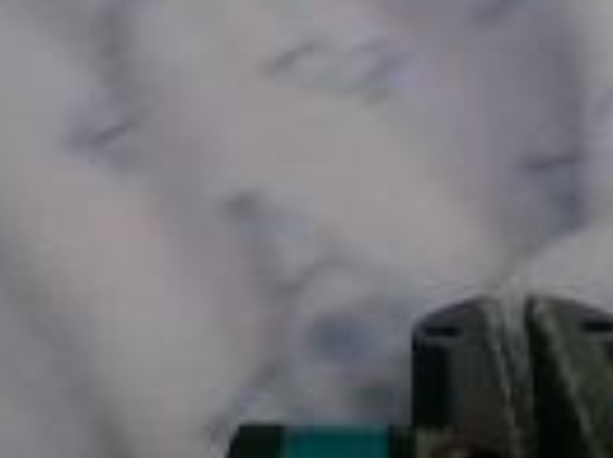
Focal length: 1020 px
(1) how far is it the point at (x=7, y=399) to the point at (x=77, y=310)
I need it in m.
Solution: 0.015 meters.
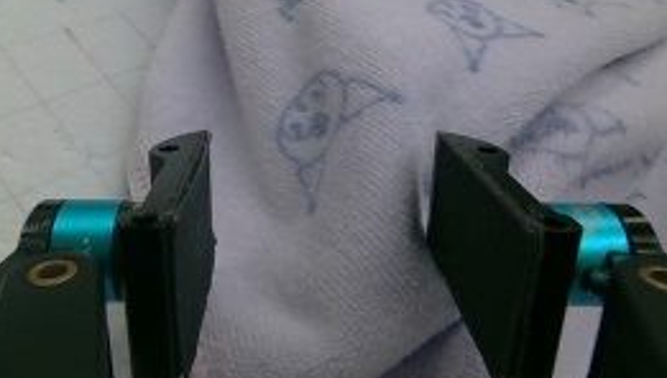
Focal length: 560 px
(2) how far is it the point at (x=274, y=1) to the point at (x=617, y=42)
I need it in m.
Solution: 0.104 meters.
